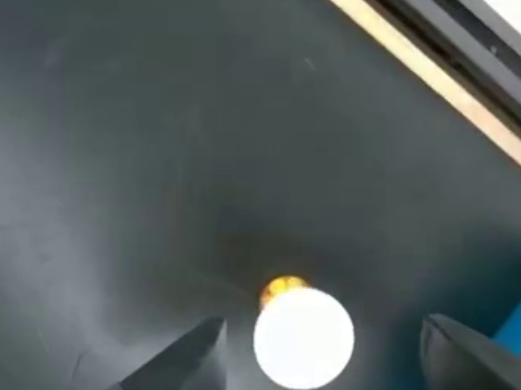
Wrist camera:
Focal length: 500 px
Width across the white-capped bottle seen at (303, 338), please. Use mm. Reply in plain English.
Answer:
Looks like 27 mm.
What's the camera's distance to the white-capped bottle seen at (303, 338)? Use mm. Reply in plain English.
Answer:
136 mm or so.
